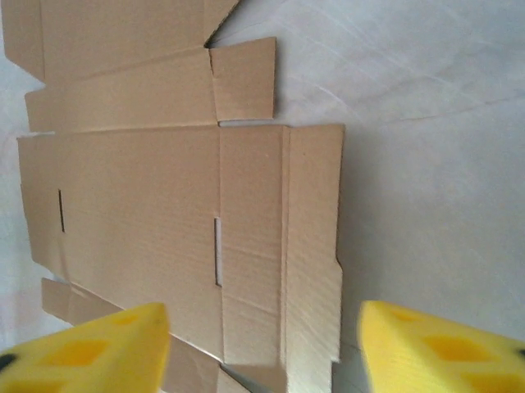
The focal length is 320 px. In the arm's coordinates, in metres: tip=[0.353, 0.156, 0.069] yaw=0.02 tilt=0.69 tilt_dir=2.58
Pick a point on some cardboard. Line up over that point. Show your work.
Cardboard: pixel (192, 372)
Where the gripper would land: (338, 266)
Offset right in the picture ≈ -0.102 m
Offset up in the picture ≈ -0.091 m
Picture right, in the arm's axes = (cos(yaw), sin(yaw)) = (cos(0.02), sin(0.02)) = (1.000, 0.020)
Picture up, in the arm's axes = (-sin(yaw), cos(yaw)) = (-0.020, 1.000)
Move = offset right × picture right + offset up × picture up = -0.102 × (1.000, 0.020) + (-0.091) × (-0.020, 1.000) = (-0.100, -0.093) m
Target = tip + move = (0.353, 0.156) + (-0.100, -0.093) = (0.253, 0.063) m
Distance to move = √((-0.100)² + (-0.093)²) = 0.137 m
Already lined up (within 0.02 m)? 0.137 ≥ 0.02, so no
